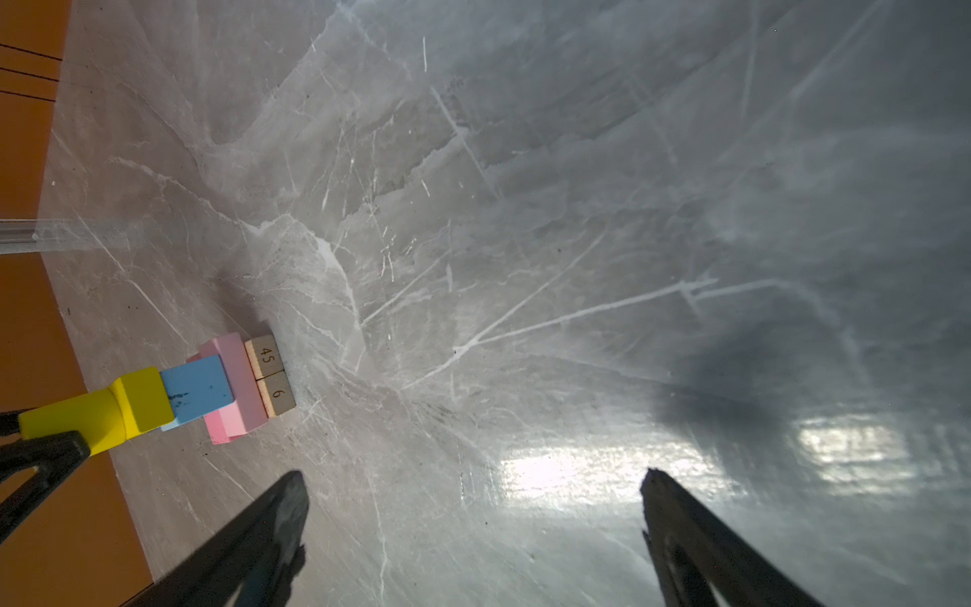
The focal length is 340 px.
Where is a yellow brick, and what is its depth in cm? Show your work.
Pixel: (136, 388)
Endpoints: (131, 373), (151, 429)
Size in the image = sqrt((151 - 131)**2 + (429 - 373)**2) = 59 px
Physical size ~ 2.9 cm
Distance from the camera = focal length * physical size / size in the image = 340 * 2.9 / 59 = 16.7 cm
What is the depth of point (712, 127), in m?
0.093
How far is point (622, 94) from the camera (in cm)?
10.3
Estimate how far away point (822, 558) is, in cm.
9.7
